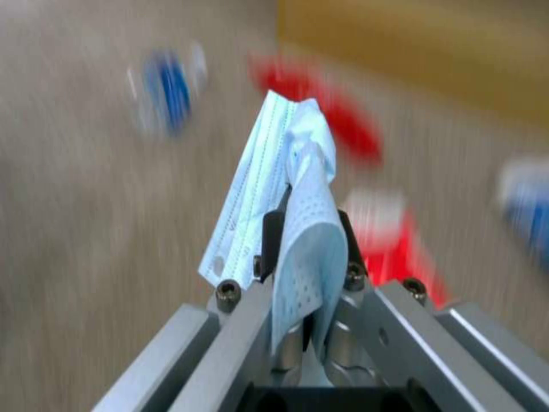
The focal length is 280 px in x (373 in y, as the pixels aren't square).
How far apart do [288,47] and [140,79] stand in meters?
0.31

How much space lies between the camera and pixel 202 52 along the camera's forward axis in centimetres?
62.3

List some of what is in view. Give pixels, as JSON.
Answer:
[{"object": "pale blue face mask", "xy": [308, 191]}]

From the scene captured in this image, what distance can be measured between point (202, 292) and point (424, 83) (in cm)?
48.4

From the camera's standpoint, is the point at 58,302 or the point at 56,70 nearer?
the point at 58,302

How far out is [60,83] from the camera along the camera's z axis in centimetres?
52.6

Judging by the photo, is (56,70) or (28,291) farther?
(56,70)

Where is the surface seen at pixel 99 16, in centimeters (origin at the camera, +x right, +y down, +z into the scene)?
(-41.9, -33.9, 65.2)

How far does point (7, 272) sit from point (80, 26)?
1.564ft

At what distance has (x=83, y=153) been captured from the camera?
1.476 ft

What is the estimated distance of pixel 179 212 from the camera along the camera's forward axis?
0.41m

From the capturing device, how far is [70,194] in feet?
1.35

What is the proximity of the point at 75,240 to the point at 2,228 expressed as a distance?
0.324 ft

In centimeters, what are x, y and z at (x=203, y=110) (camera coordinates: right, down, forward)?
(-13.6, -13.8, 52.9)

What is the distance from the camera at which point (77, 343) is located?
314 mm

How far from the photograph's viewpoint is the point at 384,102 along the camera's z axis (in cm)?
52.4

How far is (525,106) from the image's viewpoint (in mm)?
478
